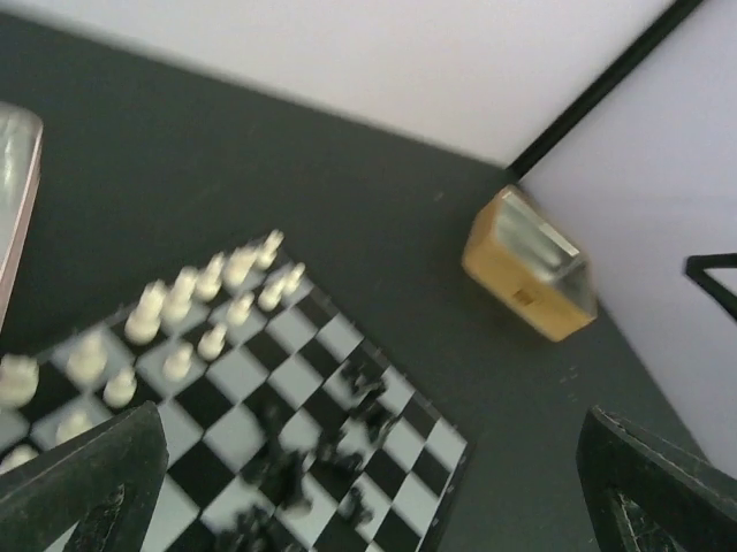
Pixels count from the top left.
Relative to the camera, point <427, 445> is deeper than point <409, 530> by 2.1 inches.
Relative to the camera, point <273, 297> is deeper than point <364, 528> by 2.5 inches.
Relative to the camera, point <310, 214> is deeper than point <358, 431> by 5.8 inches.
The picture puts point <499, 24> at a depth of 26.7 inches.
